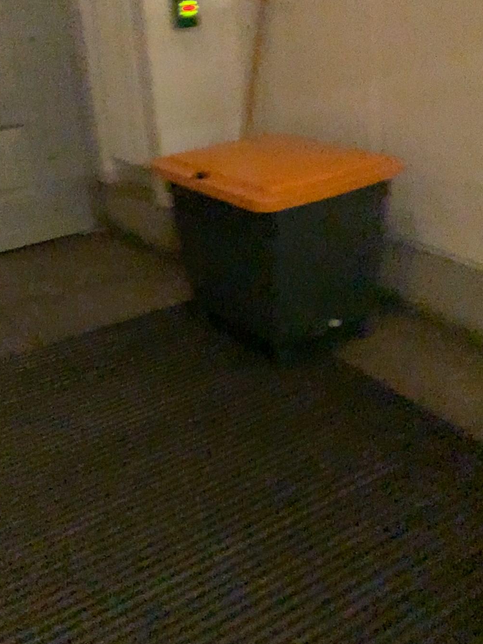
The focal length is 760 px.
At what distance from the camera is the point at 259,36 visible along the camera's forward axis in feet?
11.7

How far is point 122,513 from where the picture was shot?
6.86 ft

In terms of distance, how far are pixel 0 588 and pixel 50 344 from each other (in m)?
1.29

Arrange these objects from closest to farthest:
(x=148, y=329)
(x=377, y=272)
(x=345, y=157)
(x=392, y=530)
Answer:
(x=392, y=530)
(x=345, y=157)
(x=377, y=272)
(x=148, y=329)

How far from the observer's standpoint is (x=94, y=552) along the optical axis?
1.96 meters

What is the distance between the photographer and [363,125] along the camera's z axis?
3.10m

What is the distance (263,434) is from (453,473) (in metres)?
0.58

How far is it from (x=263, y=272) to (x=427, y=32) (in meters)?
1.04

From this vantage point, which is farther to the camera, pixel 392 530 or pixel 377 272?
pixel 377 272

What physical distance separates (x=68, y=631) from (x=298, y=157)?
5.55ft

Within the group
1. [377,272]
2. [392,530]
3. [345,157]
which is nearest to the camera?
[392,530]

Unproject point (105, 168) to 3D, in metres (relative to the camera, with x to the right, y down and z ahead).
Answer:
(-0.76, -0.86, 4.16)

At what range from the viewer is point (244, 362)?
2.80 metres

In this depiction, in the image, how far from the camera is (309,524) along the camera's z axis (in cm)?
201

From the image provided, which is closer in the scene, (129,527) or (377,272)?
(129,527)

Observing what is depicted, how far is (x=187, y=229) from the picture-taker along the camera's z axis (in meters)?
3.13

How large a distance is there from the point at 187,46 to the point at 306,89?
600 mm

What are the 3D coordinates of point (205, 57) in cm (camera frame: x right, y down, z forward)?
(-17, -124, 349)

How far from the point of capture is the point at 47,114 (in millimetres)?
3931

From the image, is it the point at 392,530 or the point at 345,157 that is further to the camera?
the point at 345,157

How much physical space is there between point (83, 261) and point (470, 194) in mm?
1998

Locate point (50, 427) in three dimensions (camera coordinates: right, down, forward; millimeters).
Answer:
(-628, 345, 2490)

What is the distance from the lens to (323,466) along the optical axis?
7.31ft
